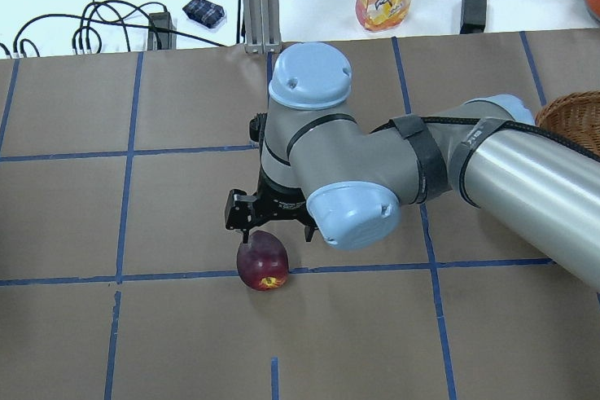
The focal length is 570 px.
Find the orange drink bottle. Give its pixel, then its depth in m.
(376, 9), 1.146 m
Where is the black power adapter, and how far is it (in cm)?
(474, 3), 116.6 cm
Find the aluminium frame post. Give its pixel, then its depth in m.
(260, 6), 0.977 m
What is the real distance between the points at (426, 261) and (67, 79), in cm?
74.4
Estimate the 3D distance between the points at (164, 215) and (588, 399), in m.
0.684
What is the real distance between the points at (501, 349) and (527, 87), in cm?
49.0
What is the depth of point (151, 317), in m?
0.865
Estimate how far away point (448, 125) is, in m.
0.519
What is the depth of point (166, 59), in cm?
108.2
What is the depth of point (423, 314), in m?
0.840
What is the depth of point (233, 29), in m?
1.211
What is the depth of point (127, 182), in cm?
96.9
